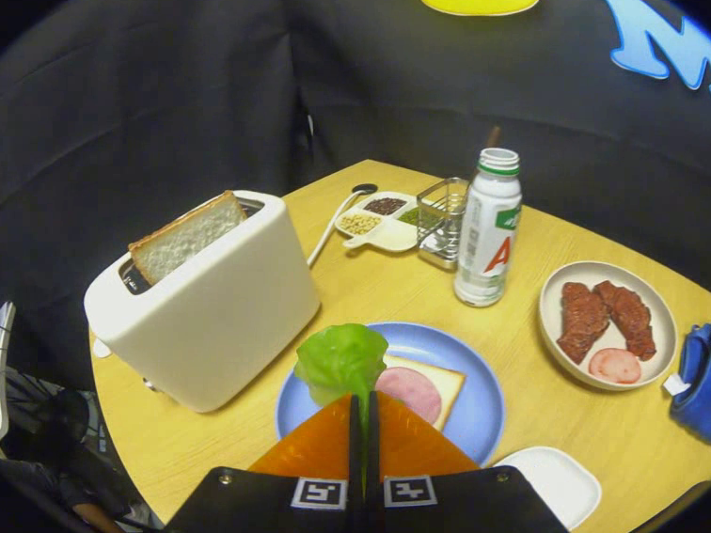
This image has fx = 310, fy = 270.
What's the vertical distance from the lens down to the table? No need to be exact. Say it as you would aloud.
eleven inches
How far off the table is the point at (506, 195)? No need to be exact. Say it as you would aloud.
seven inches
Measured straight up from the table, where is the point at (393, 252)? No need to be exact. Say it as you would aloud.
zero inches
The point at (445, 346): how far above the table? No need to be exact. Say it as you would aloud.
one inch
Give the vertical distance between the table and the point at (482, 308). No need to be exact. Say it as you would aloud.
zero inches
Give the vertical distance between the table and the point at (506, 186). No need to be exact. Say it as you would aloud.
seven inches
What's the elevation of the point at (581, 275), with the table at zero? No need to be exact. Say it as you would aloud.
one inch
